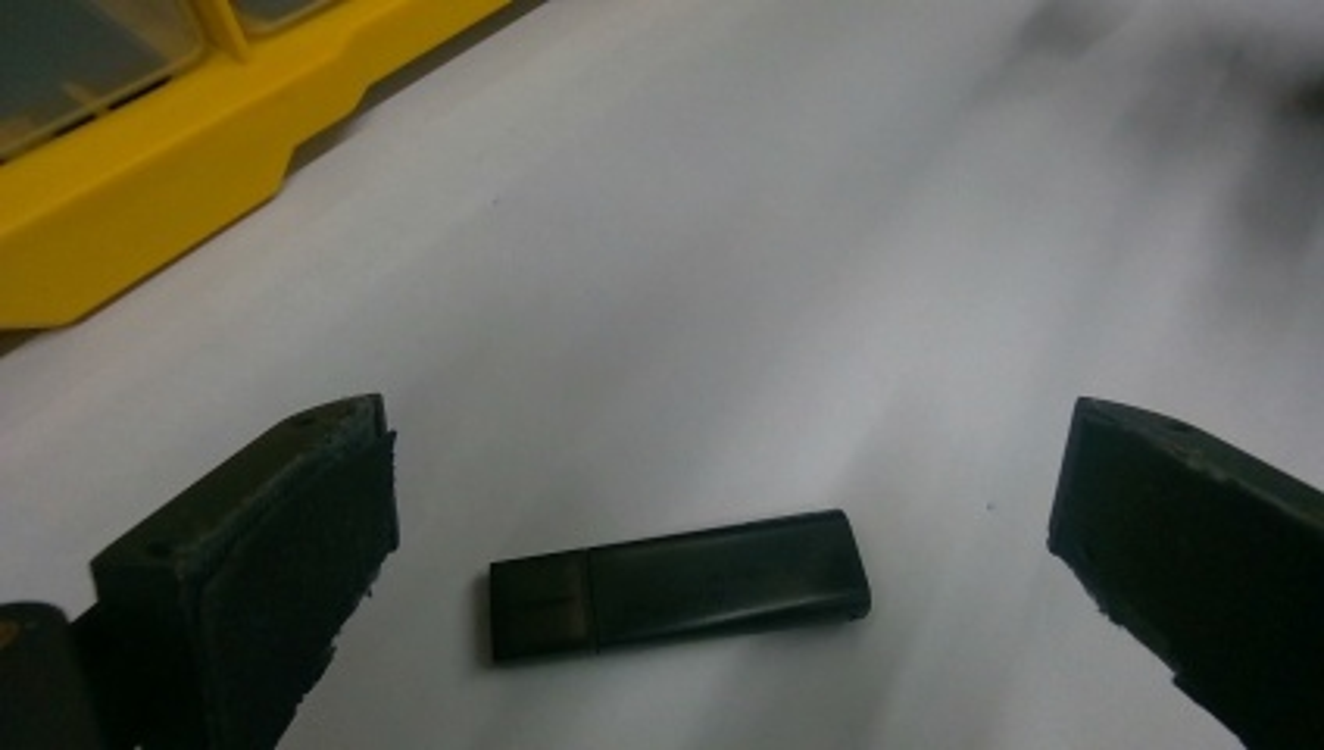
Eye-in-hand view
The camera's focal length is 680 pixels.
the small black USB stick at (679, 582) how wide 1.6 cm
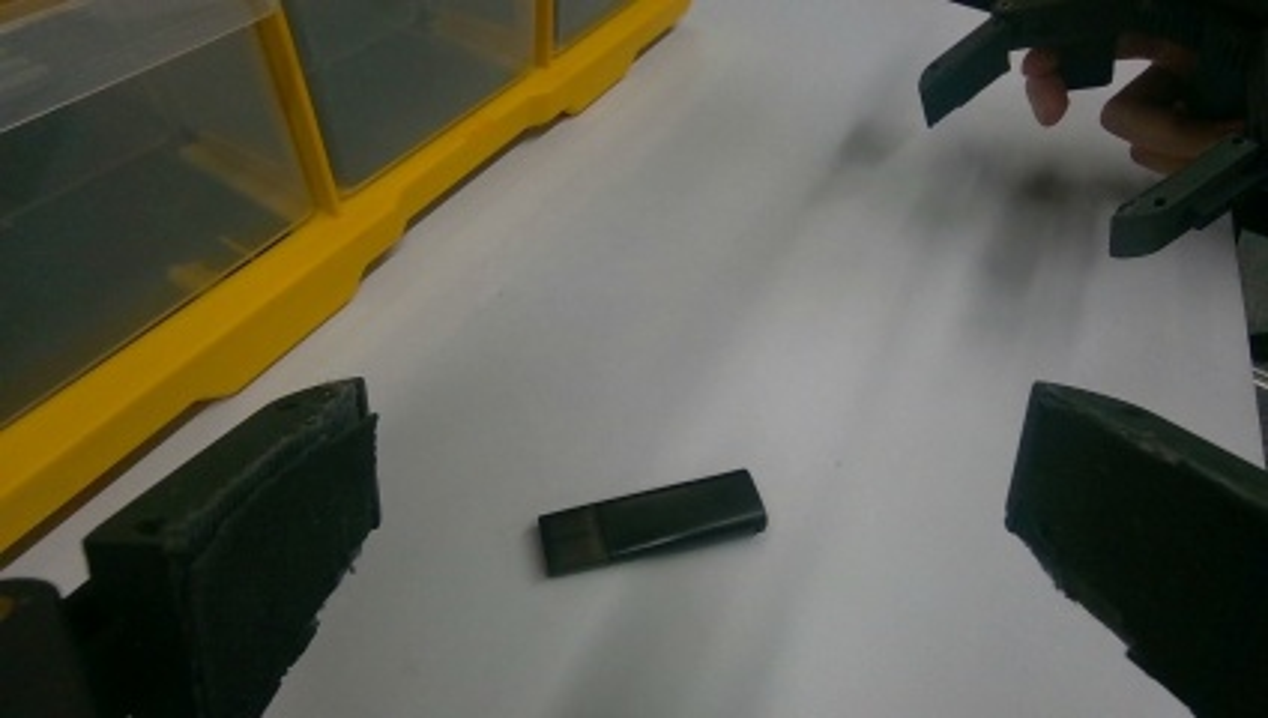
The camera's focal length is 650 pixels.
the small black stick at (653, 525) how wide 1.7 cm
